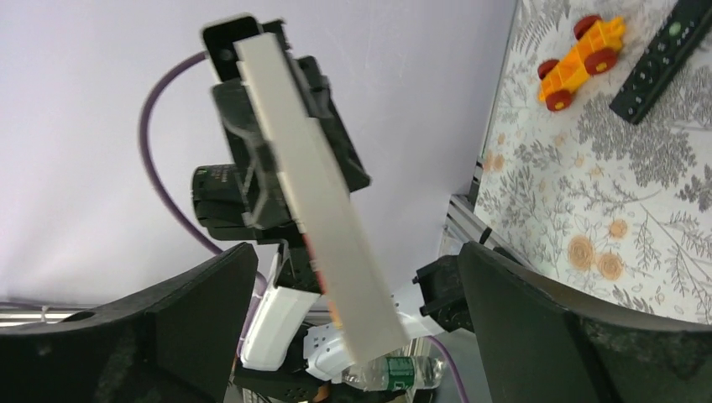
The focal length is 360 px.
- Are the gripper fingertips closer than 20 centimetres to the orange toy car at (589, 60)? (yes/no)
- No
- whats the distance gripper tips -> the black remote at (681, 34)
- 34 centimetres
